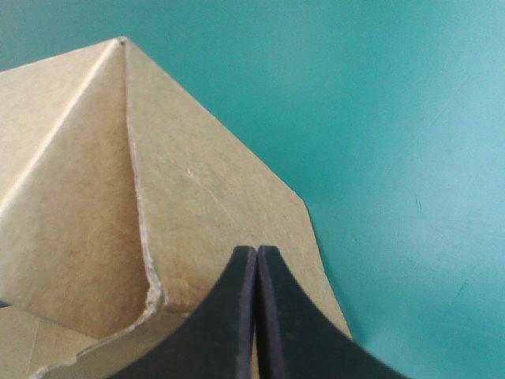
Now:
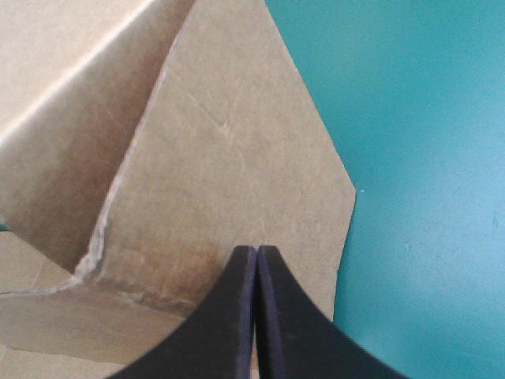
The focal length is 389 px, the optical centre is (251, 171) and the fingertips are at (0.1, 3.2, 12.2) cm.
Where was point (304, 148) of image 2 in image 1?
[250, 176]
